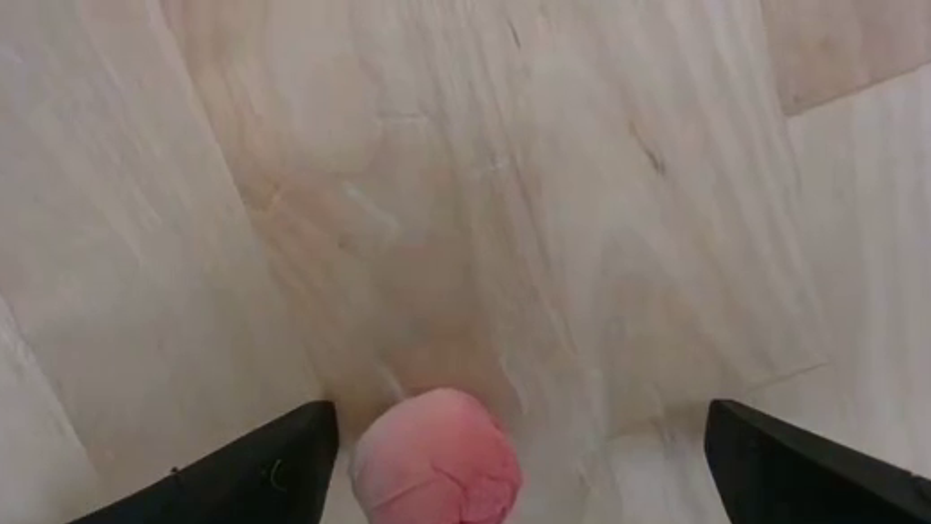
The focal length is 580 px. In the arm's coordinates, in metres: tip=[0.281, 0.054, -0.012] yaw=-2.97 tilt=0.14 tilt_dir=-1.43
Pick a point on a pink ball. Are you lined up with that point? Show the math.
Pink ball: pixel (436, 476)
Spot straight below the gripper: (516, 424)
Error right in the image ~ -0.014 m
Error up in the image ~ 0.001 m
Image right, in the arm's axes = (cos(yaw), sin(yaw)) = (cos(-2.97), sin(-2.97)) = (-0.985, -0.171)
Image up, in the arm's axes = (-sin(yaw), cos(yaw)) = (0.171, -0.985)
Move = error right * image right + error up * image up = -0.014 * (-0.985, -0.171) + 0.001 * (0.171, -0.985) = (0.014, 0.001) m
Goal = tip + move = (0.281, 0.054) + (0.014, 0.001) = (0.295, 0.055) m
Length of the move = sqrt(0.014**2 + 0.001**2) = 0.014 m
Lined up (within 0.02 m)? 0.014 < 0.02, so yes
